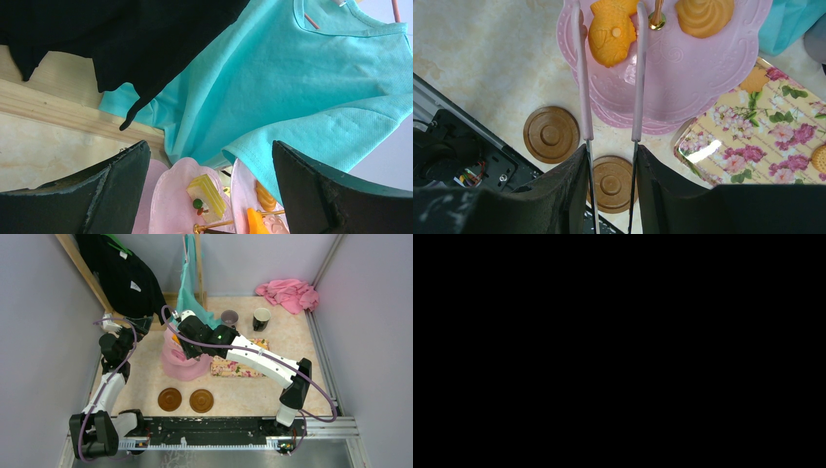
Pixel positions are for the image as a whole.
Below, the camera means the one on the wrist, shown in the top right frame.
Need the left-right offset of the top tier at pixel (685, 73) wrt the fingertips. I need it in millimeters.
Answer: 57 mm right, more or less.
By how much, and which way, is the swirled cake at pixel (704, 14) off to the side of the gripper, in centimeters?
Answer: For the swirled cake at pixel (704, 14): 7 cm right.
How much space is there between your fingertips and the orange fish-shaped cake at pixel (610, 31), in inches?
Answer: Around 3 in to the orange fish-shaped cake at pixel (610, 31).
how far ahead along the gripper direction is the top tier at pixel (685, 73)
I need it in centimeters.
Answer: That'd be 5 cm.
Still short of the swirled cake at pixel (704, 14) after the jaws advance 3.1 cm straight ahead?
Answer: Yes
